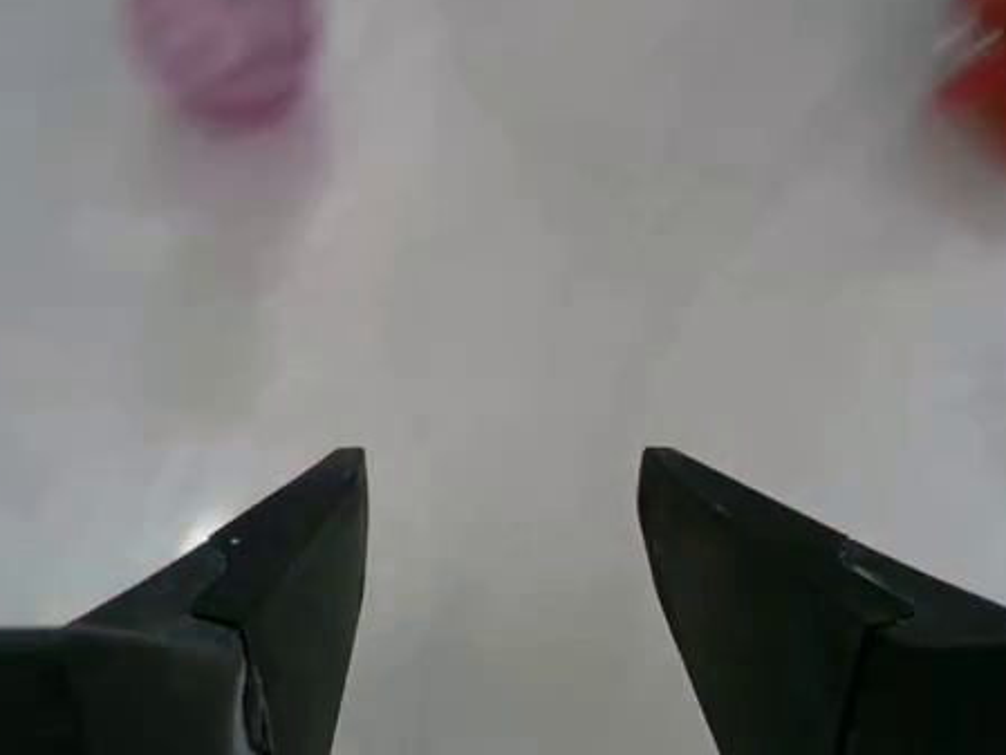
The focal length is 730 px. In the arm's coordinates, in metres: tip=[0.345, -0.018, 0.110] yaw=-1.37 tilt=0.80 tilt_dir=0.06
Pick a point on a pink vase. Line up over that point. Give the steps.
Pink vase: pixel (218, 1)
Where the gripper would land: (418, 589)
Offset right in the picture ≈ -0.067 m
Offset up in the picture ≈ 0.150 m
Picture right, in the arm's axes = (cos(yaw), sin(yaw)) = (cos(-1.37), sin(-1.37)) = (0.199, -0.980)
Picture up, in the arm's axes = (-sin(yaw), cos(yaw)) = (0.980, 0.199)
Move = offset right × picture right + offset up × picture up = -0.067 × (0.199, -0.980) + 0.150 × (0.980, 0.199) = (0.134, 0.096) m
Target = tip + move = (0.345, -0.018) + (0.134, 0.096) = (0.479, 0.078) m
Distance to move = √(0.134² + 0.096²) = 0.165 m
Lined up to begin with (within 0.02 m)? 0.165 ≥ 0.02, so no
